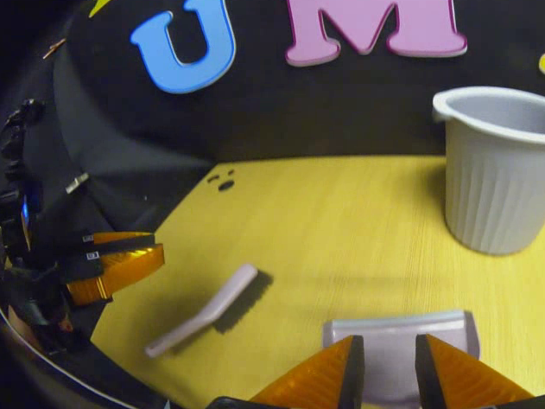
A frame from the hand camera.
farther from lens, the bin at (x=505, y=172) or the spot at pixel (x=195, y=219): the spot at pixel (x=195, y=219)
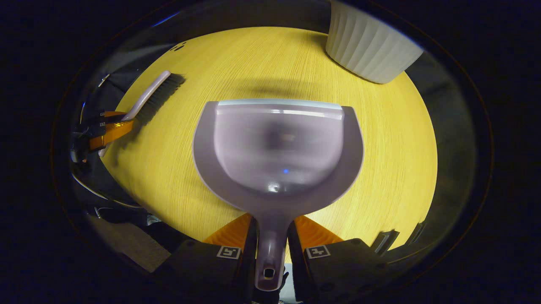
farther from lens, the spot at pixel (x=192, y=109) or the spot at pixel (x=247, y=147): the spot at pixel (x=192, y=109)
